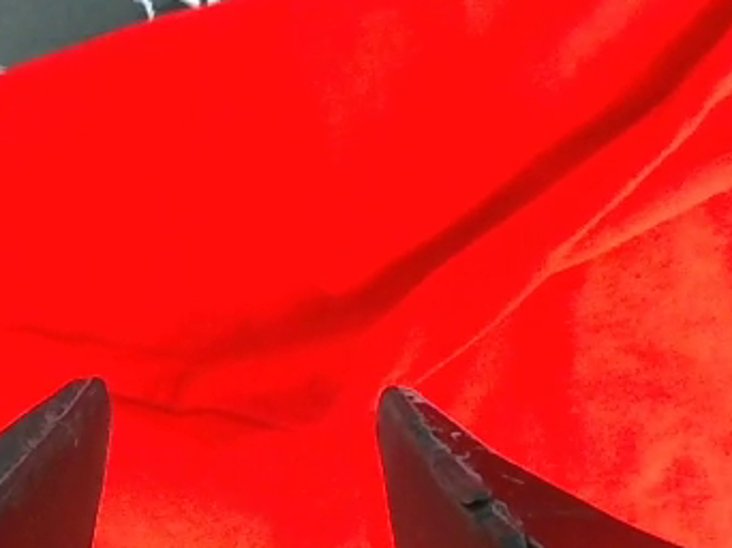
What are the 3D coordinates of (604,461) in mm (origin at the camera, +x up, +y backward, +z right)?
(-43, -197, 54)

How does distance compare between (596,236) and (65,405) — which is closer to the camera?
(65,405)

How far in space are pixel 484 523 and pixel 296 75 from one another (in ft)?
0.339

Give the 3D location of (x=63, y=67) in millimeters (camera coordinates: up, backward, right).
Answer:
(41, -159, -60)

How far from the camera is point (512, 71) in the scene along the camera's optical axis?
168mm

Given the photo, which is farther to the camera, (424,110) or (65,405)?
(424,110)

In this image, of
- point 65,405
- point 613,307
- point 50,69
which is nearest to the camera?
point 65,405

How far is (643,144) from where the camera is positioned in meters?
0.167

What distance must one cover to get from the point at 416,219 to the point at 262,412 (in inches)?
2.10

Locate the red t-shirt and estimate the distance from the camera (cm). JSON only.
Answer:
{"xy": [272, 208], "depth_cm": 17.1}

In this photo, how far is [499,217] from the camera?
0.177 m

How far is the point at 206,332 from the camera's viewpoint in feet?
0.574

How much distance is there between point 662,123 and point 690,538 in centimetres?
9.9

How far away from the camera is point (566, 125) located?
170 mm

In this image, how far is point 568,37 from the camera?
0.167 meters

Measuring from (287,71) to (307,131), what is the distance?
0.012 metres

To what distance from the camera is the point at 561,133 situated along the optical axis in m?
0.171

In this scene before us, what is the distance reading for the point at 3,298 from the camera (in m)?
0.163
